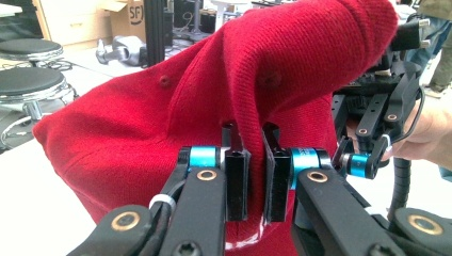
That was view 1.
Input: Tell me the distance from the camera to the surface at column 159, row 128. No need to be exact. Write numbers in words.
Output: One hundred twenty-five millimetres
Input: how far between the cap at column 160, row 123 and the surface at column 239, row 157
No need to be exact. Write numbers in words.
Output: Sixty-three millimetres
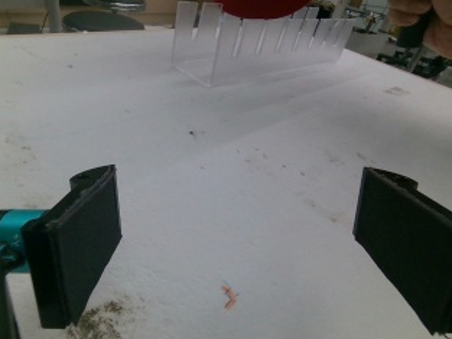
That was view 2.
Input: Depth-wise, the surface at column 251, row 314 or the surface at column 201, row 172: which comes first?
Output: The surface at column 251, row 314
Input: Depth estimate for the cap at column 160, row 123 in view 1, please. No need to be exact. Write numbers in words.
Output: One hundred twenty-five millimetres
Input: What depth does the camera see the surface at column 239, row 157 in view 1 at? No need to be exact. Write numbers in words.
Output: Seventy-eight millimetres
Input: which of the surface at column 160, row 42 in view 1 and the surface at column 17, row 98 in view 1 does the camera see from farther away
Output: The surface at column 160, row 42 in view 1
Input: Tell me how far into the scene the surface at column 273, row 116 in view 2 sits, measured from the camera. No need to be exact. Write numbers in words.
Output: Three hundred four millimetres
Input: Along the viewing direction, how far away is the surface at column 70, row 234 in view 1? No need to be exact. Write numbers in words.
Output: Two hundred sixty-one millimetres
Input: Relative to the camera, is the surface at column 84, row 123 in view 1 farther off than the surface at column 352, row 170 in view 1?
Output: No
